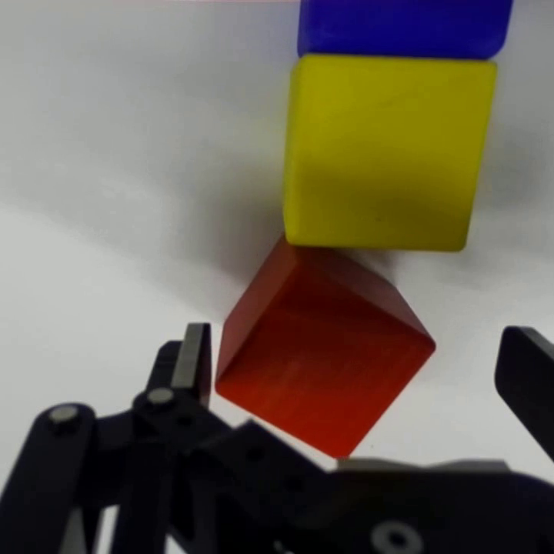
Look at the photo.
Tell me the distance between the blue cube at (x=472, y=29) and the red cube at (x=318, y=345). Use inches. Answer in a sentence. Measured point to point, the blue cube at (x=472, y=29) and the red cube at (x=318, y=345) are 3.6 in apart.
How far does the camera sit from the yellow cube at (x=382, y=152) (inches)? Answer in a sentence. The depth of the yellow cube at (x=382, y=152) is 5.4 in.
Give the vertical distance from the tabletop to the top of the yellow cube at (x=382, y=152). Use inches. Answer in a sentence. Measured up from the tabletop, the highest point of the yellow cube at (x=382, y=152) is at 2.0 in.
